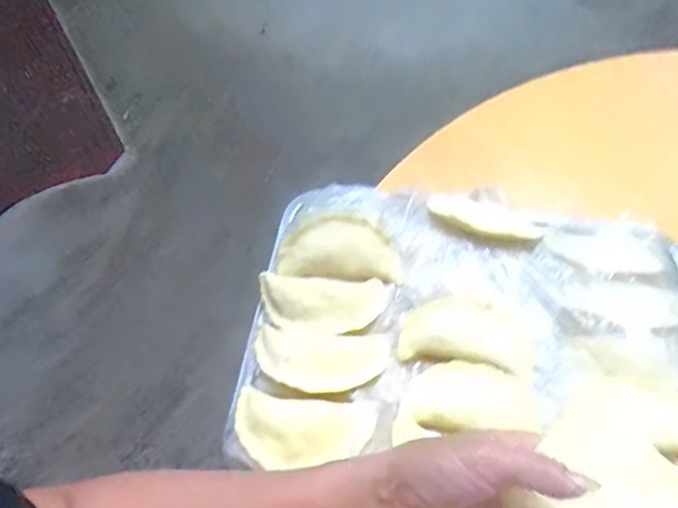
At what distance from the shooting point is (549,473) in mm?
269

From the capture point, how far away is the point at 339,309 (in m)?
0.463

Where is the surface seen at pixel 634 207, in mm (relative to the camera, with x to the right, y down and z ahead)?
(333, -52, 607)

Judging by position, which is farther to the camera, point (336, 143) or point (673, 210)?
point (336, 143)

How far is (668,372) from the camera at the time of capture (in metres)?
0.430

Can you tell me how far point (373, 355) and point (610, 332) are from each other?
196 mm

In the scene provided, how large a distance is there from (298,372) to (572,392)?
0.721ft

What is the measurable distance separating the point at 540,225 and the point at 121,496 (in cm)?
42.3

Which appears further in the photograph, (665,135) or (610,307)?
(665,135)

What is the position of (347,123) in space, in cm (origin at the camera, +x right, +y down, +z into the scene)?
(2.9, -45.1, 185.2)

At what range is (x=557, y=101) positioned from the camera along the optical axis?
0.647 metres

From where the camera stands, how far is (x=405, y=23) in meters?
1.802

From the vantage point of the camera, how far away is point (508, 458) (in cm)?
27.4

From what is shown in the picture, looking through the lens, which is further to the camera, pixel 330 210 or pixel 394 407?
pixel 330 210

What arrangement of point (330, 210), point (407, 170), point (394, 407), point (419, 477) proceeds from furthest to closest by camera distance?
1. point (407, 170)
2. point (330, 210)
3. point (394, 407)
4. point (419, 477)

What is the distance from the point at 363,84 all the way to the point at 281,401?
1555mm

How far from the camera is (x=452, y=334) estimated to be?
44.5cm

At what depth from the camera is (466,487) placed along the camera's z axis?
279mm

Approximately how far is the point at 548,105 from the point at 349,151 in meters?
1.260

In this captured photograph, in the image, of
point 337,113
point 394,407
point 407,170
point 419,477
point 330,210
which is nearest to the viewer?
point 419,477

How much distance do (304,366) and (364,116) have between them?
4.990 feet

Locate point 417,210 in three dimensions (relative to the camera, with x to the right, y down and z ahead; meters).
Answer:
(0.076, -0.042, 0.519)

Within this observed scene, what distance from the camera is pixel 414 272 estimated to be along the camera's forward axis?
1.596ft
